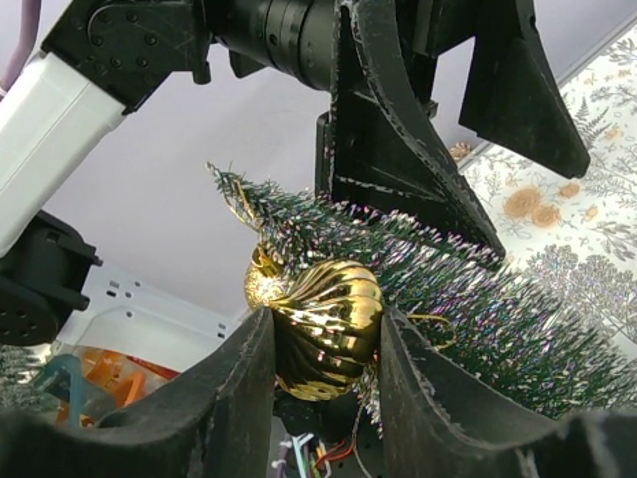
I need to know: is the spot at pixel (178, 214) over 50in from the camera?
No.
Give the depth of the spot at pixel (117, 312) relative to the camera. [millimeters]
That's 444mm.
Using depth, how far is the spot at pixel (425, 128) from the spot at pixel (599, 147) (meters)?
I'd say 0.480m.
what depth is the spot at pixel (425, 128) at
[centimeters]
21.1cm or so.
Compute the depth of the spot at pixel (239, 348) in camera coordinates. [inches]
The depth is 4.2in.
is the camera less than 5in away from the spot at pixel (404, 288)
No.
